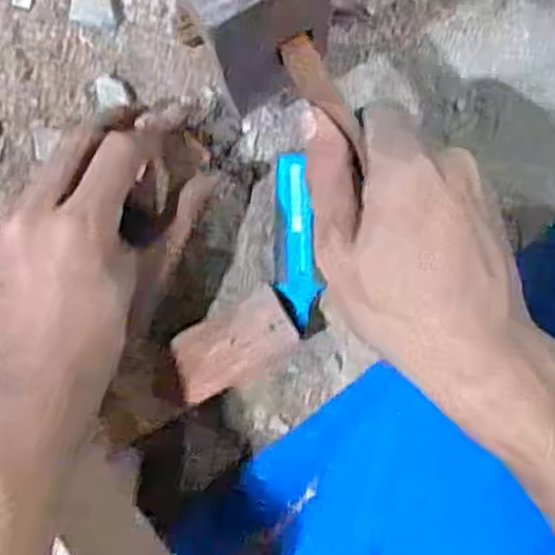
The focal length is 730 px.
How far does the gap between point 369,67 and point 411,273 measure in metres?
0.186

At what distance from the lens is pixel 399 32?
0.421 metres

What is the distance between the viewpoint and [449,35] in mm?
423

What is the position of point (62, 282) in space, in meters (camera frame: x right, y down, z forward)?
(-0.094, 0.001, 0.339)

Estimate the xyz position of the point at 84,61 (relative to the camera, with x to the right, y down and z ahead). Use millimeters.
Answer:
(-110, -123, 424)

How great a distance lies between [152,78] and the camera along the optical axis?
1.389 feet

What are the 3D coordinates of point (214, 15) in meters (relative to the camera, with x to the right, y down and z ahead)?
(-0.022, -0.092, 0.255)

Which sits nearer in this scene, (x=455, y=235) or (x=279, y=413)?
(x=455, y=235)

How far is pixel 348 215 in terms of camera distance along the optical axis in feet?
0.951

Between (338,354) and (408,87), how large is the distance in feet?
0.532

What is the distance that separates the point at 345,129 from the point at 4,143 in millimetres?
216

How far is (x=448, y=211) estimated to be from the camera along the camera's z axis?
0.274 meters

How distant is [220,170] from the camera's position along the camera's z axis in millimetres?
423

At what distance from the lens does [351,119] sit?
0.311 meters

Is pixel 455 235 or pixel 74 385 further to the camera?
pixel 74 385

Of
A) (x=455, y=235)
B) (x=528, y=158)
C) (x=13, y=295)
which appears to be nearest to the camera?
(x=455, y=235)

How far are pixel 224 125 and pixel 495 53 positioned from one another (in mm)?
170

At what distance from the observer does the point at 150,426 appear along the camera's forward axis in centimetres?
41.3

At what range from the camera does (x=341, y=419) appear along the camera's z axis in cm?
42.1

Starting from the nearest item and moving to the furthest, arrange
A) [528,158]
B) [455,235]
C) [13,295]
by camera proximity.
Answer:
[455,235], [13,295], [528,158]

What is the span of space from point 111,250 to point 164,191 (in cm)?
5.3

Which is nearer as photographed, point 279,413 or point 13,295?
point 13,295

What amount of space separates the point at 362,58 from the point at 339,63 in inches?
0.55
